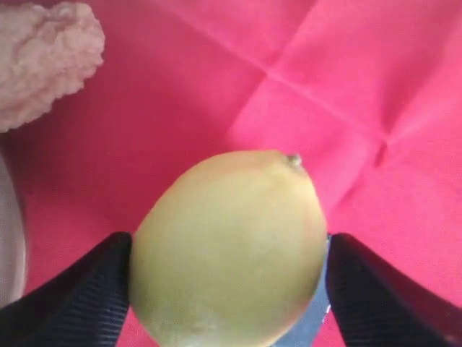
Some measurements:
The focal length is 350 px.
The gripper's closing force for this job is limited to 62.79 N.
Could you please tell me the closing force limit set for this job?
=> 62.79 N
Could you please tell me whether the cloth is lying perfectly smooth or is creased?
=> It is creased.
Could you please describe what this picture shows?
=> A rounded yellowish-green object, resembling a fruit, sits between two dark gripper fingers above a bright pinkish-red cloth, with a pale bumpy object and part of a light rounded item at the left.
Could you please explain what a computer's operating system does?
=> It manages the computer's hardware and lets other programs run on it.
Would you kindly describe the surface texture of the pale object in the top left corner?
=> Its surface looks rough and bumpy.
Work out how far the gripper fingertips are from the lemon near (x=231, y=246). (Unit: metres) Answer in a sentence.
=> The separation between the fingertips and the lemon near (x=231, y=246) measures 0.026 metres.
